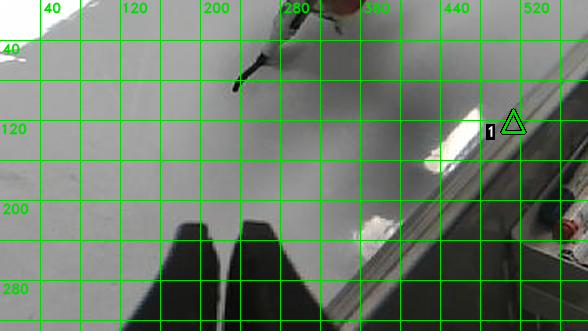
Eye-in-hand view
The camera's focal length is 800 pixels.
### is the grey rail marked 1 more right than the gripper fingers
Yes

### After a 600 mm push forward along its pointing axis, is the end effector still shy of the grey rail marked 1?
No

